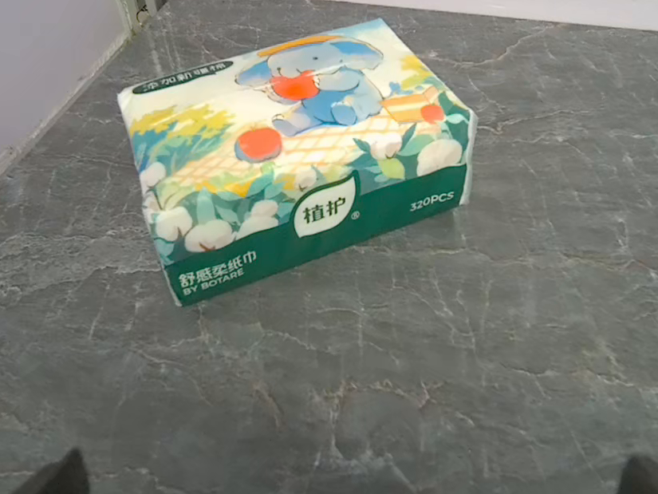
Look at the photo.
<question>how long is the printed cardboard box at pixel (302, 144) actually, not in the image
Round it.</question>
<answer>Approximately 14 centimeters</answer>
<question>Before I do anything, I need to know how wide the printed cardboard box at pixel (302, 144) is. Round it.</question>
<answer>Approximately 10 centimeters</answer>
<question>camera to the printed cardboard box at pixel (302, 144) distance pls
Round it.</question>
<answer>Approximately 22 centimeters</answer>
